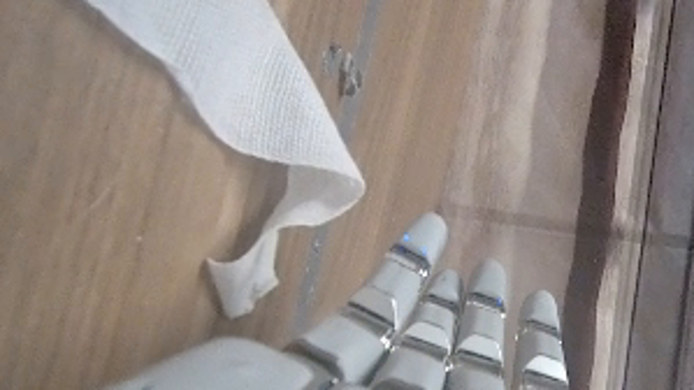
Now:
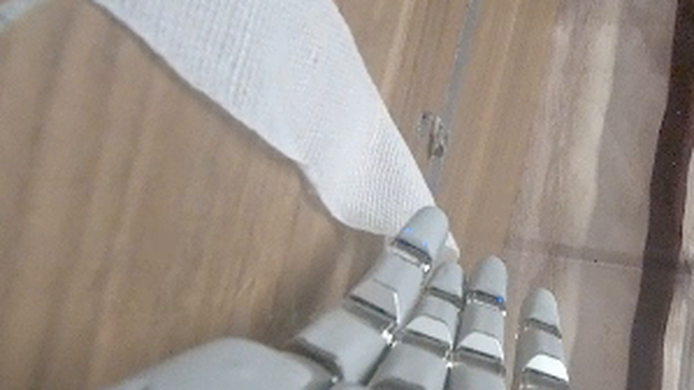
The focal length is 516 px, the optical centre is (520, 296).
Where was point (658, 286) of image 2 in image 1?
[591, 252]
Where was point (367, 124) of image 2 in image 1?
[258, 40]
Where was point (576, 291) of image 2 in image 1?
[511, 257]
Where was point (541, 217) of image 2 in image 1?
[475, 182]
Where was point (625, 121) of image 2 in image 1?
[559, 87]
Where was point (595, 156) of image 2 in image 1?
[529, 121]
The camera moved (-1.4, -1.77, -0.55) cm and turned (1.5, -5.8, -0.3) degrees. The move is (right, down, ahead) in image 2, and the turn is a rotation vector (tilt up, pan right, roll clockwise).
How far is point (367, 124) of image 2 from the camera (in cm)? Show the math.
In image 1: (258, 40)
Lens distortion: small, but non-square pixels can throw off triangulation
Depth by eye ≈ 19.7 cm
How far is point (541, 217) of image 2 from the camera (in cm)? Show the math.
In image 1: (475, 182)
Lens distortion: small, but non-square pixels can throw off triangulation
Depth by eye ≈ 54.5 cm
